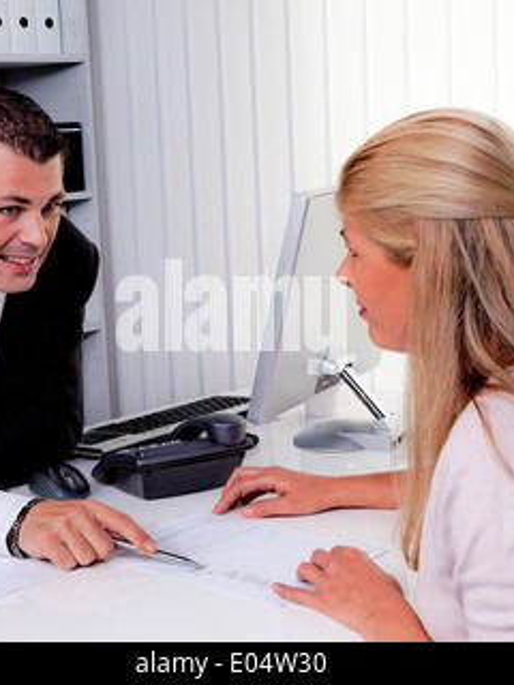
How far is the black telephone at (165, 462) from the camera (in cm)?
156.0
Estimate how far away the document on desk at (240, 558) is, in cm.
129.4
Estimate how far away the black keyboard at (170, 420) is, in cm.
194.2
